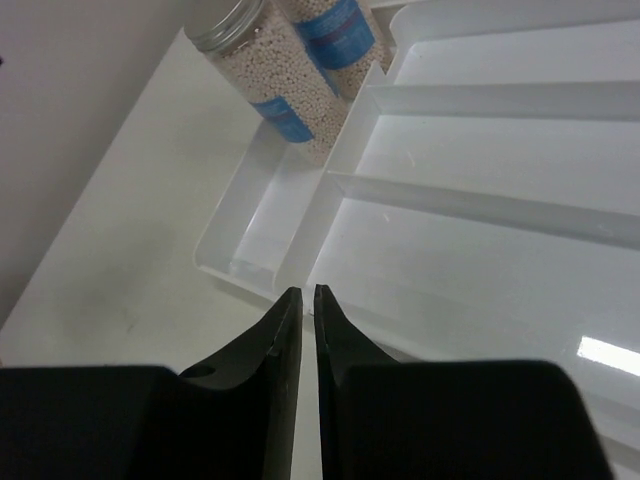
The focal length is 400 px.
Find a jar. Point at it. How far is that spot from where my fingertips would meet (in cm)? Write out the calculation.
Where the fingertips would meet: pixel (308, 294), depth ≈ 14.9 cm
Jar: pixel (247, 39), depth ≈ 24.1 cm
Forward = object depth − fingertip depth = 24.1 − 14.9 = 9.2 cm
Right of the fingertips ≈ -4.1 cm
Down from the fingertips ≈ -14.5 cm
Total distance = √(forward² + right² + down²) = √(9.2² + (-4.1)² + (-14.5)²) = 17.7 cm
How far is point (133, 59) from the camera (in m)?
0.674
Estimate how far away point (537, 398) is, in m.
0.032
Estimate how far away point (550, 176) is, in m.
0.245
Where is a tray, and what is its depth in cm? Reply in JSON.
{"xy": [467, 220], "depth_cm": 25.9}
